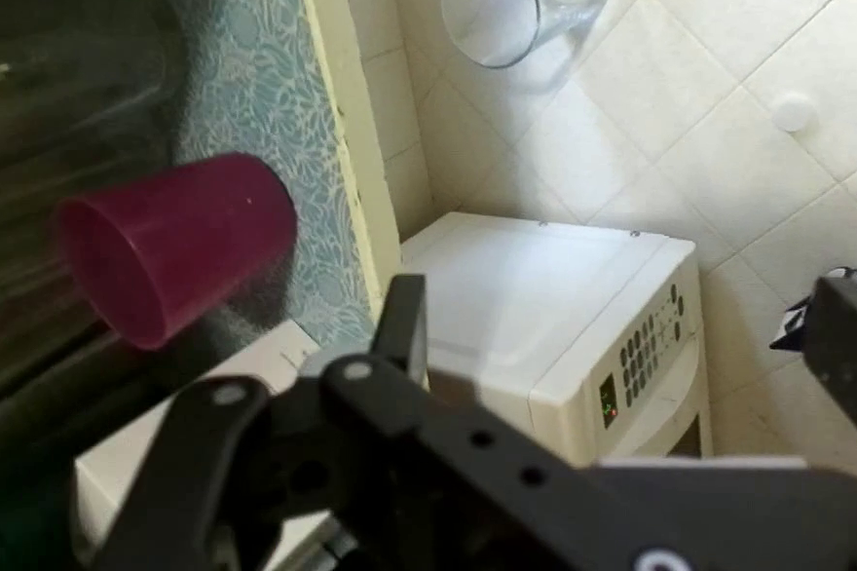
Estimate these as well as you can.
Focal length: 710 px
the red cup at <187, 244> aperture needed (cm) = 6.8
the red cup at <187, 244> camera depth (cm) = 30.3
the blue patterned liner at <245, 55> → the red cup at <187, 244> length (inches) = 3.6
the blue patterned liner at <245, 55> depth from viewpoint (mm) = 326
